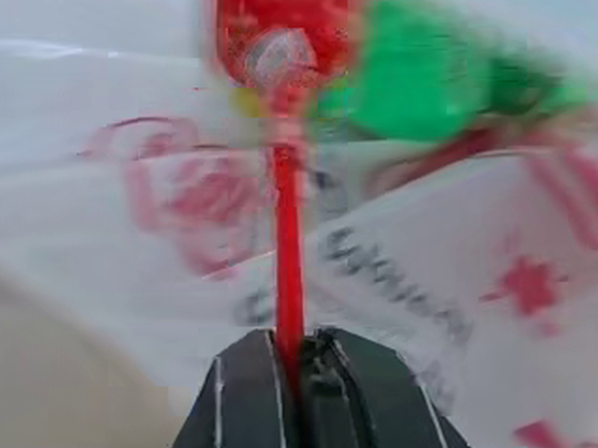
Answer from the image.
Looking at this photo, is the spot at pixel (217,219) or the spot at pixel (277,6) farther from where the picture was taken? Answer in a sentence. In this photo, of the spot at pixel (217,219) and the spot at pixel (277,6), the more distant one is the spot at pixel (217,219).
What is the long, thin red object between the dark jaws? It looks like a utensil with a narrow handle, possibly a spoon.
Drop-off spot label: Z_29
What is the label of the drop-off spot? The drop-off spot is labelled Z_29.
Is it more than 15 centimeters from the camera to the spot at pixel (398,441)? no
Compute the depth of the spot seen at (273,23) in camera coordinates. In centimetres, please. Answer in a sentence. The spot seen at (273,23) sits 14.9 centimeters from the camera.
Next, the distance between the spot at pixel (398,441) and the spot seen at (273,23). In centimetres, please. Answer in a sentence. The distance from the spot at pixel (398,441) to the spot seen at (273,23) is 10.2 centimeters.
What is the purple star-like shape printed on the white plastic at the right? That shape is red, not purple.
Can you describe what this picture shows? A dark gripper holds a red utensil-like object above crumpled white plastic with red and dark printing, with a blurry green object behind it.
